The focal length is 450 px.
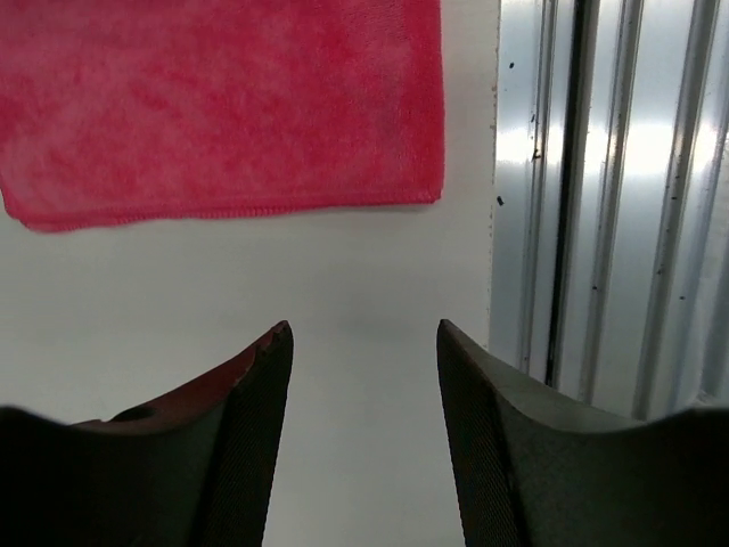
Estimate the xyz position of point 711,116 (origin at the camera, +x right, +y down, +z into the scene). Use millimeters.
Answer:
(162, -74, 208)

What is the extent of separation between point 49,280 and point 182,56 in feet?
0.652

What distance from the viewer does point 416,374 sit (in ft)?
0.919

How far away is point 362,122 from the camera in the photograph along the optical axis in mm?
234

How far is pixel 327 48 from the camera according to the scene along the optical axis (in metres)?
0.226

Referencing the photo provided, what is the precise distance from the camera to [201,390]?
8.8cm

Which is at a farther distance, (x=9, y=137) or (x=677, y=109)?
(x=9, y=137)

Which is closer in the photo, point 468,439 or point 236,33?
point 468,439

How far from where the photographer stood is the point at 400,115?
0.229 meters

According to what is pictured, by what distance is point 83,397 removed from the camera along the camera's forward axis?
346mm

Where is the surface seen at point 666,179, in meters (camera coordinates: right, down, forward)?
(0.150, -0.047, 0.220)

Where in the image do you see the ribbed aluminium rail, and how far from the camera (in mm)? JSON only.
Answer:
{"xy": [592, 227], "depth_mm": 235}

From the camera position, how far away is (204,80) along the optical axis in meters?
0.243

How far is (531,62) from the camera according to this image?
23.2 centimetres

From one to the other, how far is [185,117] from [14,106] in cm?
11.5

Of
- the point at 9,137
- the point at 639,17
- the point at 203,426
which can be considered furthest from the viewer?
the point at 9,137

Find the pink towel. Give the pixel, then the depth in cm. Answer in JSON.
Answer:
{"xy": [229, 103], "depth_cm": 24.5}

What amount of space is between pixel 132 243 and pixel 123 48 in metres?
0.119

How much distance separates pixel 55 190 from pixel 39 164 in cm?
1.8
